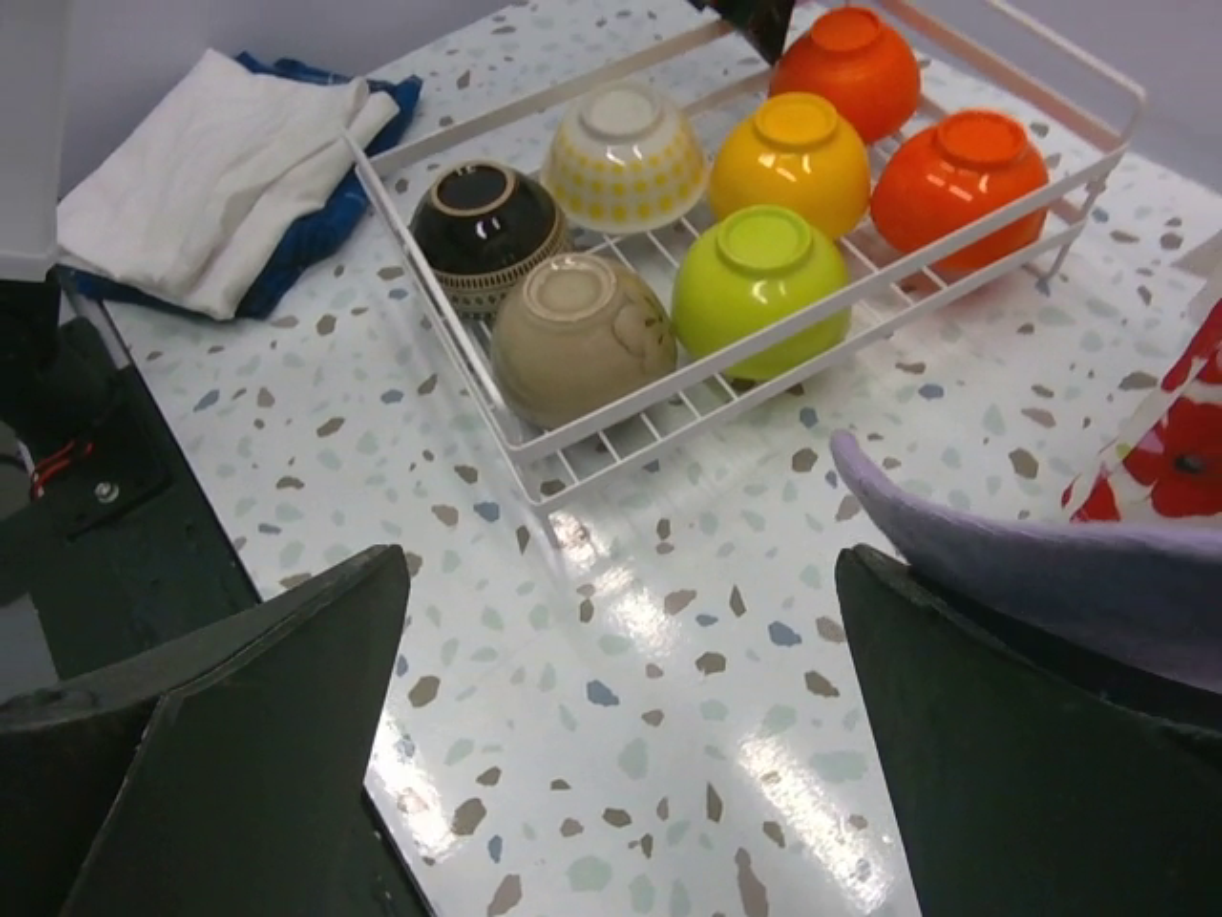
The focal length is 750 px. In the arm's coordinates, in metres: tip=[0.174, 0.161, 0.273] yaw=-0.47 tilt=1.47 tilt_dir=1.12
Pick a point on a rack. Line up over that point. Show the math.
Rack: pixel (409, 249)
Going straight down, the gripper lands at: (682, 805)
Gap right in the image ~ -0.144 m
Gap up in the image ~ 0.283 m
Image right, in the arm's axes = (cos(yaw), sin(yaw)) = (cos(-0.47), sin(-0.47)) = (0.892, -0.453)
Image up, in the arm's axes = (-sin(yaw), cos(yaw)) = (0.453, 0.892)
Move = gap right * image right + gap up * image up = -0.144 * (0.892, -0.453) + 0.283 * (0.453, 0.892) = (0.000, 0.318) m
New position = tip + move = (0.174, 0.161) + (0.000, 0.318) = (0.174, 0.479) m
Distance to move = sqrt(0.000**2 + 0.318**2) = 0.318 m
Lined up before moving (within 0.02 m)? 0.318 >= 0.02, so no
